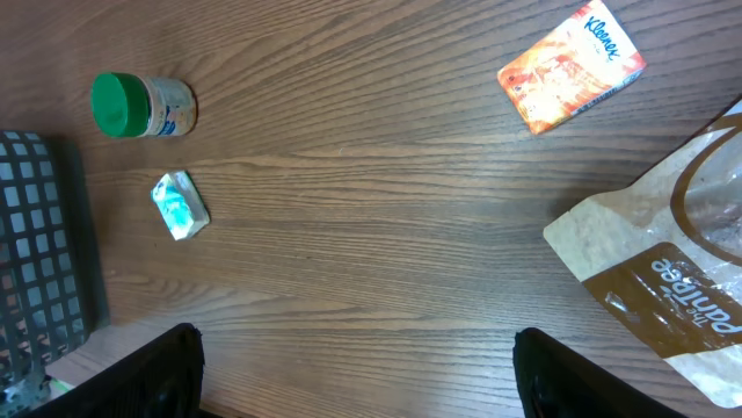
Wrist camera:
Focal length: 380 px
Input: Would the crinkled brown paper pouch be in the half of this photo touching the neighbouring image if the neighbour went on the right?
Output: yes
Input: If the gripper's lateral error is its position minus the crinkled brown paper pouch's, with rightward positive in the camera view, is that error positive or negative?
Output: negative
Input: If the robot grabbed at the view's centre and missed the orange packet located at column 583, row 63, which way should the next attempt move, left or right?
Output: right
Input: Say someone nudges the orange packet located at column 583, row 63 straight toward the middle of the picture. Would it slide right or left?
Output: left
